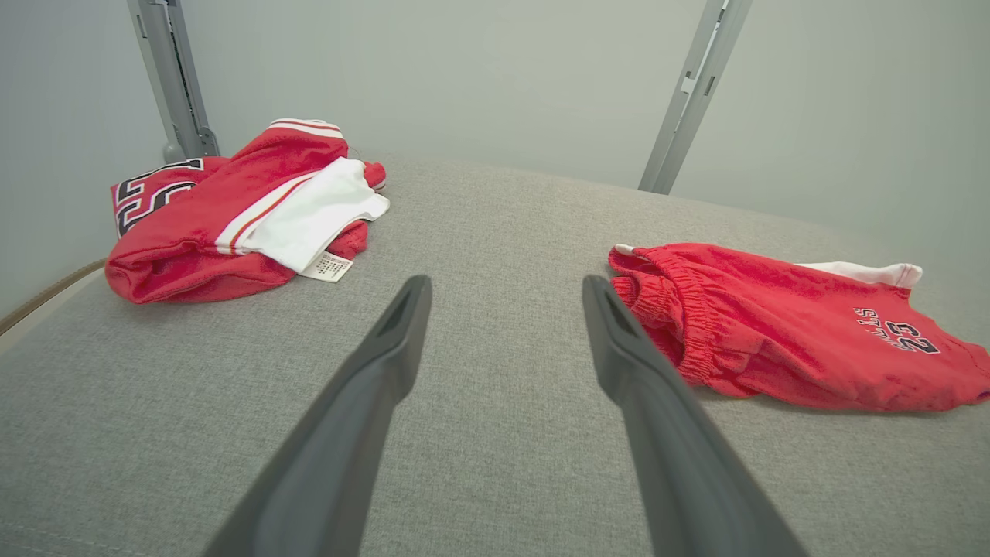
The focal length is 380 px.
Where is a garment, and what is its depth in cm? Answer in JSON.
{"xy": [194, 207], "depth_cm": 27.2}
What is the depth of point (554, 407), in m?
0.228
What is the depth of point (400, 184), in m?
0.423
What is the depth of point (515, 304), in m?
0.285
